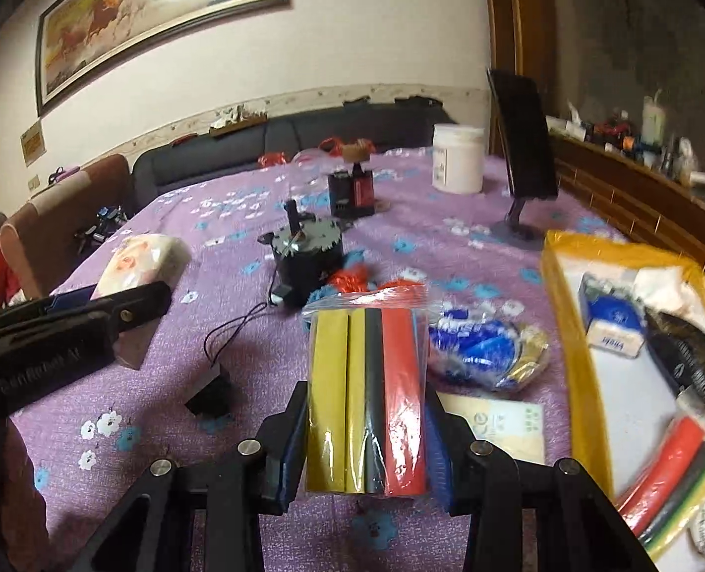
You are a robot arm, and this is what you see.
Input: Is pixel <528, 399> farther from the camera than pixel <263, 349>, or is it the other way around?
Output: Pixel <263, 349>
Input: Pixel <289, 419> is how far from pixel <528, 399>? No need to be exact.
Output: 6 in
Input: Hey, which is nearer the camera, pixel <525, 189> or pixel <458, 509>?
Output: Pixel <458, 509>
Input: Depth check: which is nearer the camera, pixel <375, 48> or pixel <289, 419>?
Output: Pixel <289, 419>
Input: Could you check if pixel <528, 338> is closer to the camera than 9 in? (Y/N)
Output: Y
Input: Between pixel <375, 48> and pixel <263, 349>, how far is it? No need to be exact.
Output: 72 in
